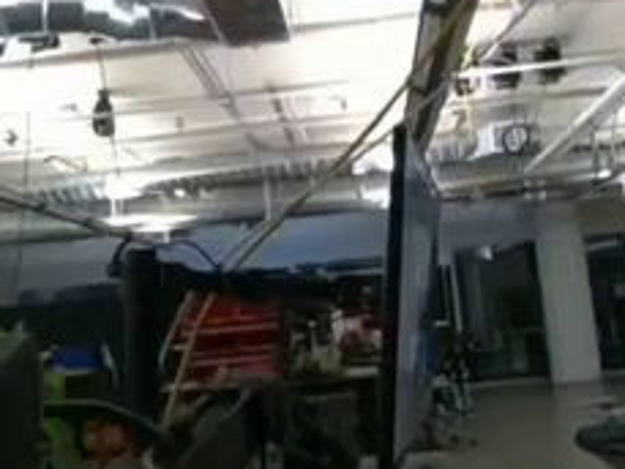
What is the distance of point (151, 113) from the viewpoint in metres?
5.25

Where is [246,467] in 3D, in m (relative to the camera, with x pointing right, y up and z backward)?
(-0.035, -0.122, -0.466)

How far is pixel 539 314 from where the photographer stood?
16.717 ft

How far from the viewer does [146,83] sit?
4.91 m

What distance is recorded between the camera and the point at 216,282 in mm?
1338

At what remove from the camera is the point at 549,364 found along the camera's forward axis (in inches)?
199.12

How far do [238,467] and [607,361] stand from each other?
4932 millimetres

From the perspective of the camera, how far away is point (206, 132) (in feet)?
17.89

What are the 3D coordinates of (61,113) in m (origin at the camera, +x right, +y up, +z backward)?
(-1.472, 0.711, -5.125)

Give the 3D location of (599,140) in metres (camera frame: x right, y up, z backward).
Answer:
(1.653, 0.546, -5.137)

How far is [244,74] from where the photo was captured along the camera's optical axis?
188.98 inches

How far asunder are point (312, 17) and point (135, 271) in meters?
3.04

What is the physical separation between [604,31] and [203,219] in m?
2.56

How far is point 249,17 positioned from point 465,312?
2242 millimetres

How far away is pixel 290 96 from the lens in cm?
513.1

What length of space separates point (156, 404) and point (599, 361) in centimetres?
423.1

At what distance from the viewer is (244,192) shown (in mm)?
5465

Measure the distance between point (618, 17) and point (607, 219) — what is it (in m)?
1.24
